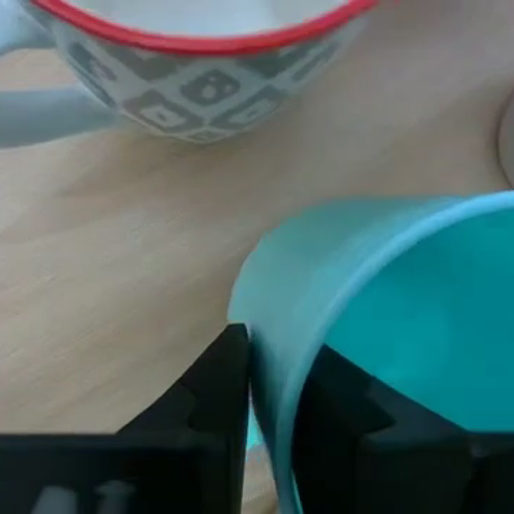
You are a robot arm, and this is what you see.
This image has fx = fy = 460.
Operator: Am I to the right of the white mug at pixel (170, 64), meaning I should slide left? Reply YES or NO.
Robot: YES.
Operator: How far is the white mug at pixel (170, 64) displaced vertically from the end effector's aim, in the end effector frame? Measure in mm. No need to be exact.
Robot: Up by 59 mm.
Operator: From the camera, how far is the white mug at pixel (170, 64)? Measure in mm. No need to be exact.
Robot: 70 mm.
